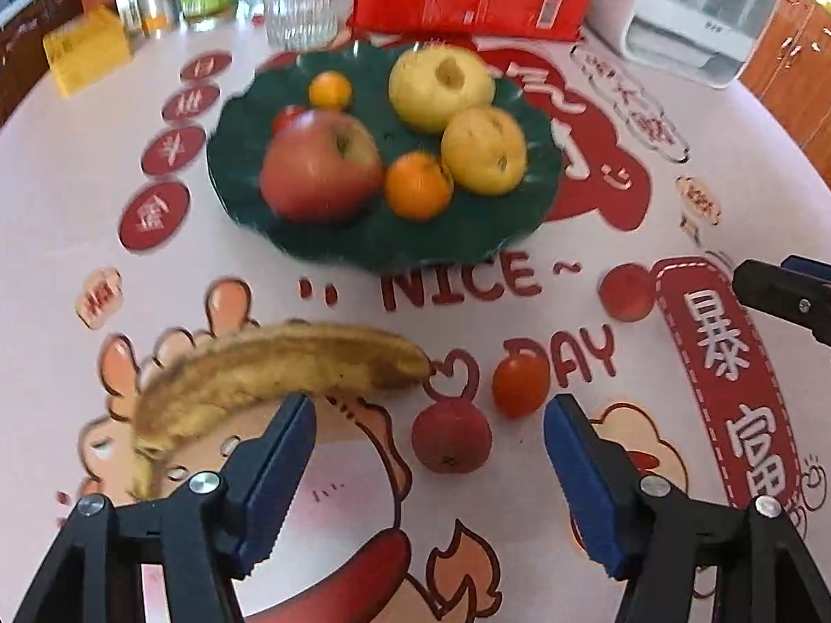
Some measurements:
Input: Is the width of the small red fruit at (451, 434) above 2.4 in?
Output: No
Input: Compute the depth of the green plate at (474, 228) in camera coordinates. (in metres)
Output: I'd say 0.240 m.
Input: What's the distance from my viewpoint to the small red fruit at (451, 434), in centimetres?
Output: Estimated at 16.3 cm.
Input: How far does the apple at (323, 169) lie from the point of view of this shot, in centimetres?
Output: Estimated at 19.4 cm.
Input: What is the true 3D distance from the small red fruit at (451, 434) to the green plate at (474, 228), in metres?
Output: Estimated: 0.124 m.
